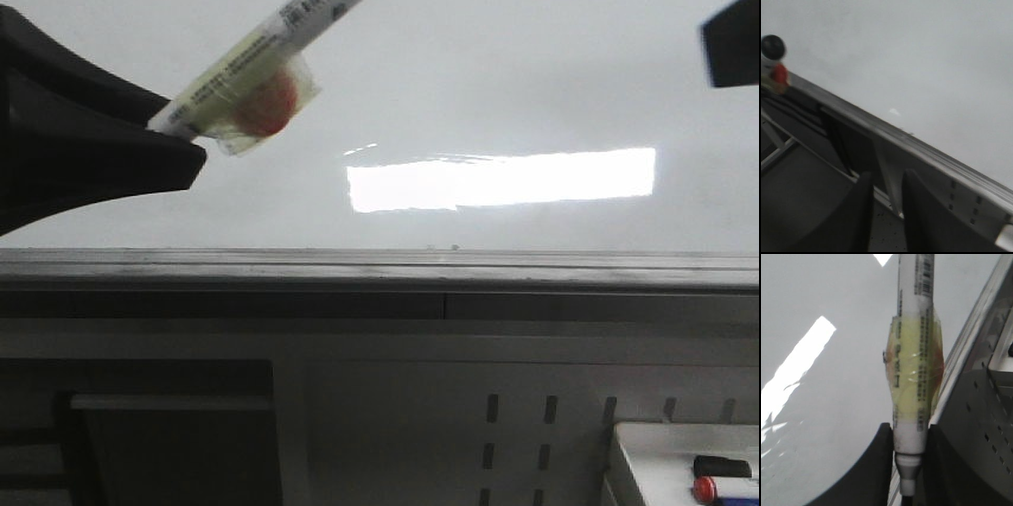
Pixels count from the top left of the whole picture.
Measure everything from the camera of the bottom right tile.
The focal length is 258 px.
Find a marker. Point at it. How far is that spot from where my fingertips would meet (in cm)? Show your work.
Where the fingertips would meet: at (909, 443), depth ~ 11.6 cm
Marker: at (912, 316), depth ~ 10.8 cm
Ahead = object depth - fingertip depth = 10.8 - 11.6 = -0.8 cm
Right of the fingertips ~ 0.1 cm
Down from the fingertips ~ -5.5 cm
Distance = sqrt(ahead**2 + right**2 + down**2) = sqrt((-0.8)**2 + 0.1**2 + (-5.5)**2) = 5.6 cm
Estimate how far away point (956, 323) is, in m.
0.296
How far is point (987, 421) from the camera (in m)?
0.441
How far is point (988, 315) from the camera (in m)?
0.314
